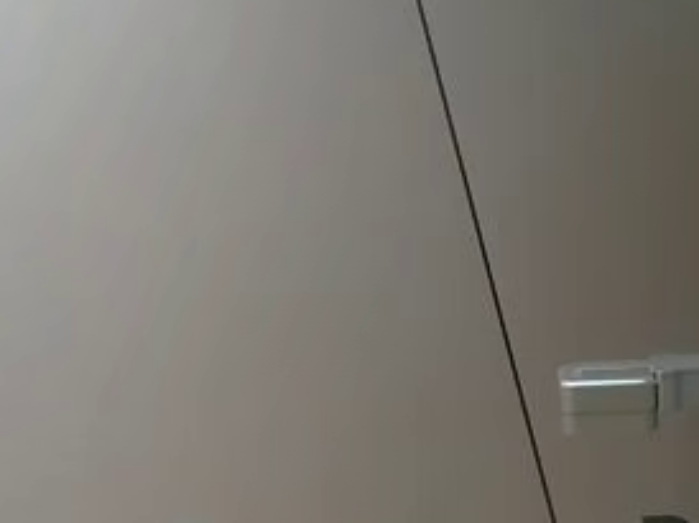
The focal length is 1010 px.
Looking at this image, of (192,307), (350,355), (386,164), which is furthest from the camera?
(386,164)

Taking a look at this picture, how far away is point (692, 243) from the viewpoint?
0.851 meters

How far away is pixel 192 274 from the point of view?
534 mm

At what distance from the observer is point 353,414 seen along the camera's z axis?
583 millimetres

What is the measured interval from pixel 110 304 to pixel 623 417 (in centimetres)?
25.1

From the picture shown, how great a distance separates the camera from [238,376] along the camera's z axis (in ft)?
1.769

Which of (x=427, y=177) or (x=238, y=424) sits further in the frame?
(x=427, y=177)

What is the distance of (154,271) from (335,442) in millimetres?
143

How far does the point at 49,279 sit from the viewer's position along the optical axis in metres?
0.482

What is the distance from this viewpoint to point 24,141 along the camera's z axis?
48.9 centimetres

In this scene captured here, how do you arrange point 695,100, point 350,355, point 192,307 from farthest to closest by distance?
point 695,100, point 350,355, point 192,307

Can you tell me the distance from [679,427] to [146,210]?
1.593 feet

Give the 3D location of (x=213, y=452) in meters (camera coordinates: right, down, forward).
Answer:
(-0.071, 0.100, 0.519)

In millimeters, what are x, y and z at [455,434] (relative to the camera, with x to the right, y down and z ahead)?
(68, 111, 634)

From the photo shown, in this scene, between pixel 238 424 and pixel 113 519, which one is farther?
pixel 238 424

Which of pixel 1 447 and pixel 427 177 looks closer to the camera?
pixel 1 447

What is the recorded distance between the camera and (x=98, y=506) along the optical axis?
18.62 inches

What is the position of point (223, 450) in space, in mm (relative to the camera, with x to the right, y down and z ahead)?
(-66, 99, 522)

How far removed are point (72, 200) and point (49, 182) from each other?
0.044 feet

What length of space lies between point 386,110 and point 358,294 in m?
0.125

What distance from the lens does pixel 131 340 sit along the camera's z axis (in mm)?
503

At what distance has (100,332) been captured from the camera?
1.620 feet

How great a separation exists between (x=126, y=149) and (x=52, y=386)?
12.9 centimetres
